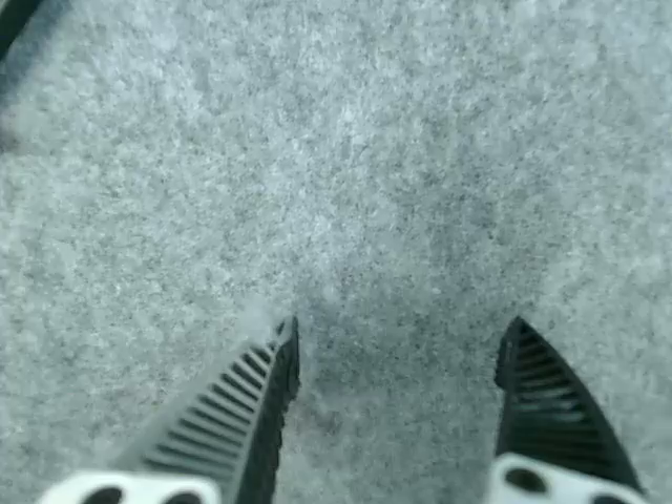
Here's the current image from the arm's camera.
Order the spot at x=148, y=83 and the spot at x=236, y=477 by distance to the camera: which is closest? The spot at x=236, y=477.
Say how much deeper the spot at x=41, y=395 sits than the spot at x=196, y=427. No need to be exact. 6 centimetres.
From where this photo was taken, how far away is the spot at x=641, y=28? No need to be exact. 14 centimetres.
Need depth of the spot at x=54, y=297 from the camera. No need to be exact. 14 centimetres.
